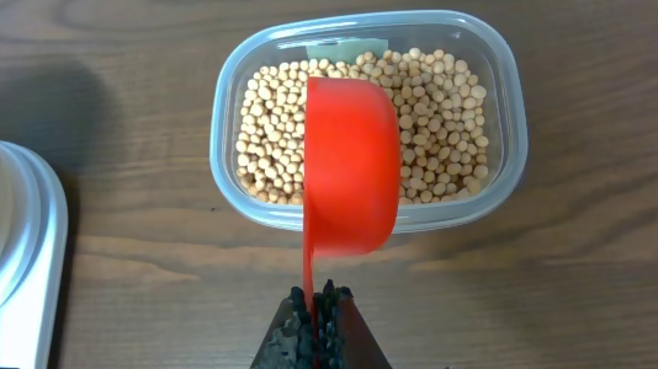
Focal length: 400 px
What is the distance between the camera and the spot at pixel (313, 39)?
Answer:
0.234 meters
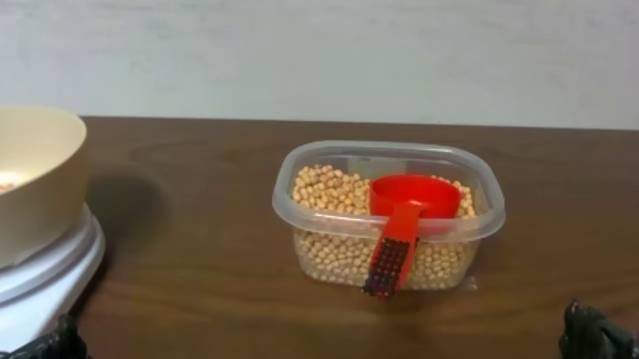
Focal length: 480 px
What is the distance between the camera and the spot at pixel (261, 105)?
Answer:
0.615 meters
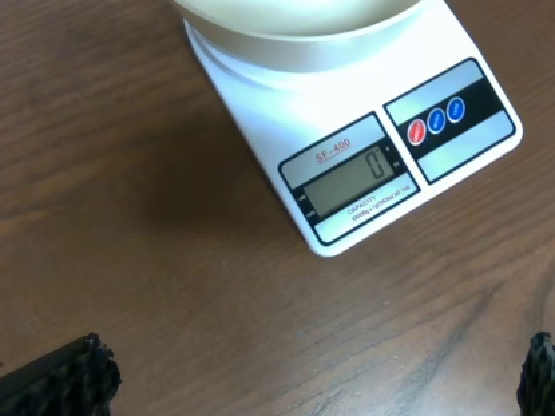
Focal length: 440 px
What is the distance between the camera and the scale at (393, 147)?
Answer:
0.252 meters
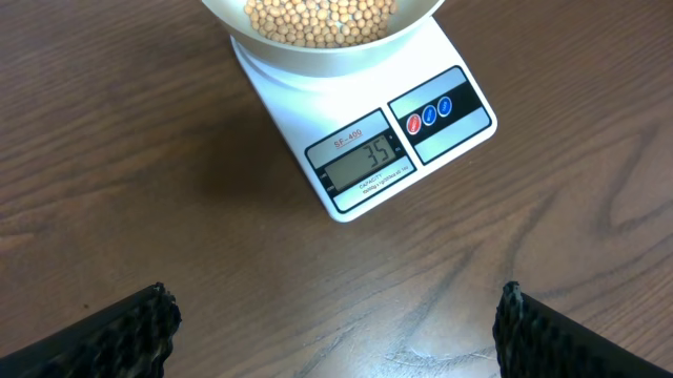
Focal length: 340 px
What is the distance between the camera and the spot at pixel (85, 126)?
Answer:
0.265 meters
